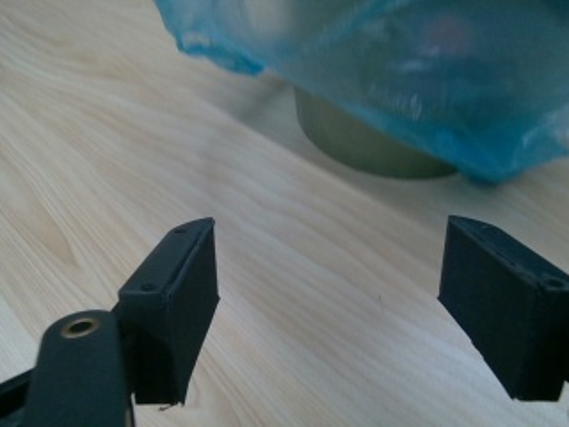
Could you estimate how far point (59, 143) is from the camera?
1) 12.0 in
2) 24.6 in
1
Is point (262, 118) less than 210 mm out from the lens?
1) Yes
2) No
2
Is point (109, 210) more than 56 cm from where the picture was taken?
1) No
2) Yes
1
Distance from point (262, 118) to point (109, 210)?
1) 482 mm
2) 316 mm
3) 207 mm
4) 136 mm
4
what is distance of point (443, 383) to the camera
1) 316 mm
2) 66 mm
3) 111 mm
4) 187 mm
4
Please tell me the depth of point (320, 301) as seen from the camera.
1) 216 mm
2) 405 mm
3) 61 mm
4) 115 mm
1
